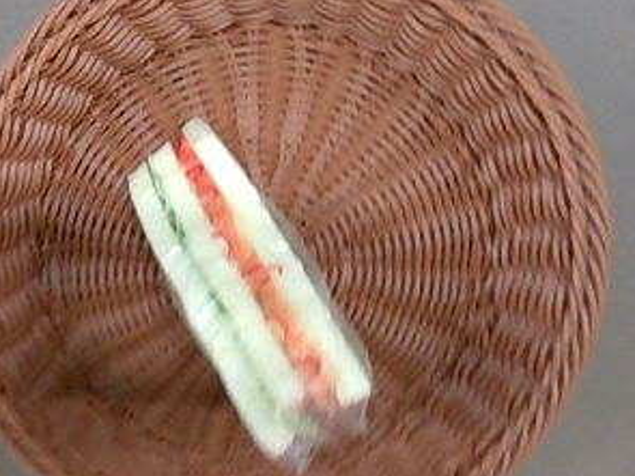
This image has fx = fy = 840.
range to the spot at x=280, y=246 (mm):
335
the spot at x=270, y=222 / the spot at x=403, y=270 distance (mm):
100
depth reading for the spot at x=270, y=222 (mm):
340
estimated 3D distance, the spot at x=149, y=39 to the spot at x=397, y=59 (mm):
113
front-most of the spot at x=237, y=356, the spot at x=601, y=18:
spot at x=237, y=356
